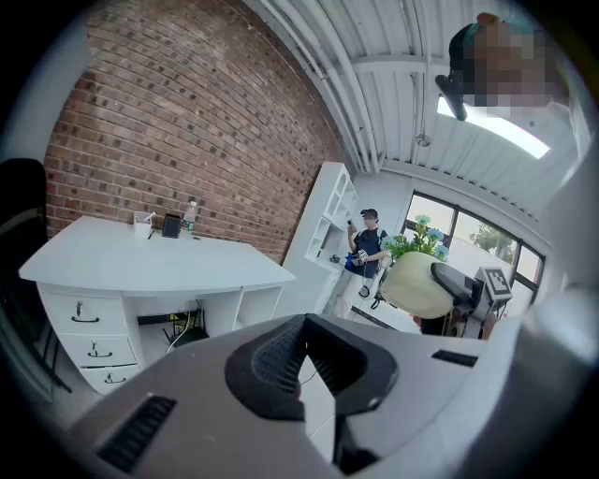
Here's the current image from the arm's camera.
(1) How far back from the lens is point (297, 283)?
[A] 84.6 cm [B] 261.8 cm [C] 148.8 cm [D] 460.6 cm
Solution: C
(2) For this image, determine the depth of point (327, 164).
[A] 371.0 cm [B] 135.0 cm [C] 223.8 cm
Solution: B
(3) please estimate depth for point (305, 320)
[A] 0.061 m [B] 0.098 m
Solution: B
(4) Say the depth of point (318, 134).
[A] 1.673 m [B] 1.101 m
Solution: B
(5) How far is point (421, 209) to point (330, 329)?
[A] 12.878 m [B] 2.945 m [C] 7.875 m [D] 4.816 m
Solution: B
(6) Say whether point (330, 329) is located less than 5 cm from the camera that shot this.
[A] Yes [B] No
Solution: B
